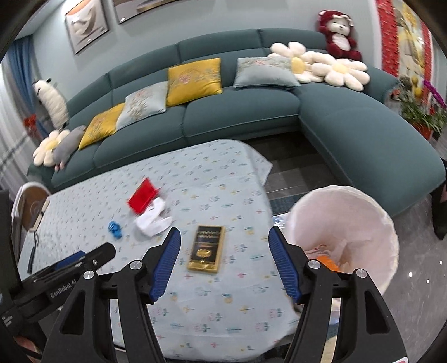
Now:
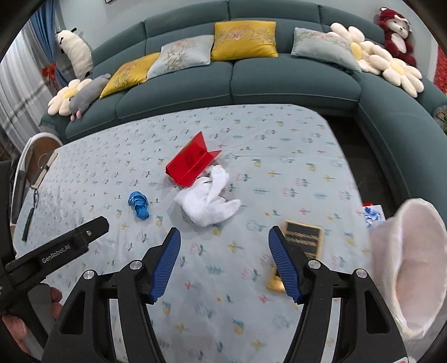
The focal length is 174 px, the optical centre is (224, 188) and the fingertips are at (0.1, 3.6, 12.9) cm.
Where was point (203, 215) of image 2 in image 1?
[149, 229]
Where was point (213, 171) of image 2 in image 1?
[154, 202]
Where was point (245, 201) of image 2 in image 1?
[176, 217]
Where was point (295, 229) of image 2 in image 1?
[204, 229]
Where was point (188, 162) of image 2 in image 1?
[142, 198]
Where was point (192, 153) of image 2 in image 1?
[144, 192]
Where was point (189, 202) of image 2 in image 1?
[141, 222]
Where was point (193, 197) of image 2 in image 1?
[143, 220]
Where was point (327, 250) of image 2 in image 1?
[230, 241]
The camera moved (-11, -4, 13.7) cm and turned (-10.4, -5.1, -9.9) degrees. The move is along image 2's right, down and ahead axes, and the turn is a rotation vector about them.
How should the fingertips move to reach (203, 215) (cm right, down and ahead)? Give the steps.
Same point in image 1: (149, 229)
Lens distortion: too large to triangulate
Depth by eye: about 22.8 cm
Right of the camera: about -2.8 cm
Down from the camera: about 3.7 cm
From the fingertips = (right, down, depth) - fingertips = (-2.8, 3.7, 22.8) - (0.1, 3.6, 12.9) = (-2.9, 0.1, 9.9) cm
Between the fingers? no
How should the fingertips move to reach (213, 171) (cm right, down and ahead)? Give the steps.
Same point in image 1: (154, 202)
Lens distortion: too large to triangulate
Depth by eye: about 26.3 cm
Right of the camera = (x - centre x) * depth / focal length = (213 - 224) * 26.3 / 174 = -1.7 cm
Down from the camera = (y - centre y) * depth / focal length = (171 - 188) * 26.3 / 174 = -2.6 cm
From the fingertips = (right, down, depth) - fingertips = (-1.7, -2.6, 26.3) - (0.1, 3.6, 12.9) = (-1.8, -6.2, 13.4) cm
Between the fingers? no
